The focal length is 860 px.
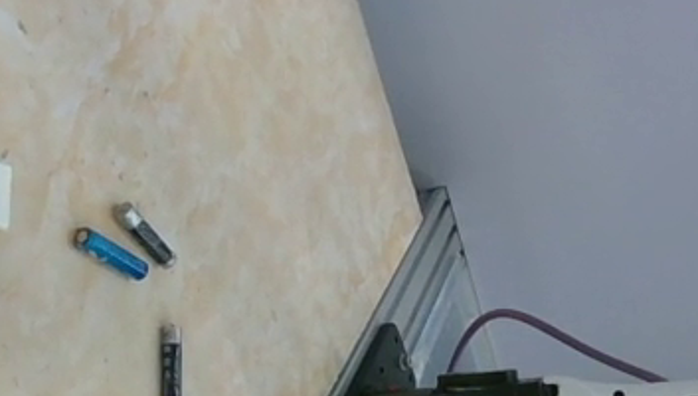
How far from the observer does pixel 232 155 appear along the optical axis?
529mm

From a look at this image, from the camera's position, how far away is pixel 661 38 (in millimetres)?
733

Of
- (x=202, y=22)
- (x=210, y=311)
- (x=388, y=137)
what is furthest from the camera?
(x=388, y=137)

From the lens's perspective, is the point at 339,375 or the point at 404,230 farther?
the point at 404,230

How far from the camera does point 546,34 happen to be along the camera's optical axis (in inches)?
30.07

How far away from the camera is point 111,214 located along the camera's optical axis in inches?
16.69

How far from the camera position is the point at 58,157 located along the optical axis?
39.9 centimetres

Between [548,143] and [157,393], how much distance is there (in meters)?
0.497

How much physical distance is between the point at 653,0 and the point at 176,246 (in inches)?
18.44

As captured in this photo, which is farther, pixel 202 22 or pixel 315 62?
pixel 315 62

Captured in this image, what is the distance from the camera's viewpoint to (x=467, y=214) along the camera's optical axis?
2.864 ft

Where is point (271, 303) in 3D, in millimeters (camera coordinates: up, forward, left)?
(-68, 545, 49)

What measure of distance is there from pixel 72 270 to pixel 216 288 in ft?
0.373

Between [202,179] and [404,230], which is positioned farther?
[404,230]

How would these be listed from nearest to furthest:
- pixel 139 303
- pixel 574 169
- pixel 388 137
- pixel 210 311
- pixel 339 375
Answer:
pixel 139 303 → pixel 210 311 → pixel 339 375 → pixel 388 137 → pixel 574 169

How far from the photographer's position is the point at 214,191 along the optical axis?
50.8 cm

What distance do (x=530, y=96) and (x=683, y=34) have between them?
13.8cm

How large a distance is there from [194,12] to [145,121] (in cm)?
9.0

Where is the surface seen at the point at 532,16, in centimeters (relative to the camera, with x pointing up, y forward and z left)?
(15.4, 76.1, -15.9)

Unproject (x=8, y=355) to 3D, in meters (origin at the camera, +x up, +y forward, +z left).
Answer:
(-0.066, 0.352, 0.141)

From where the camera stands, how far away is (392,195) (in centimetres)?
75.1

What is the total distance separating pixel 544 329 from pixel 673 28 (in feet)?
1.097

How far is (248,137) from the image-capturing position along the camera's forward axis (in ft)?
1.810
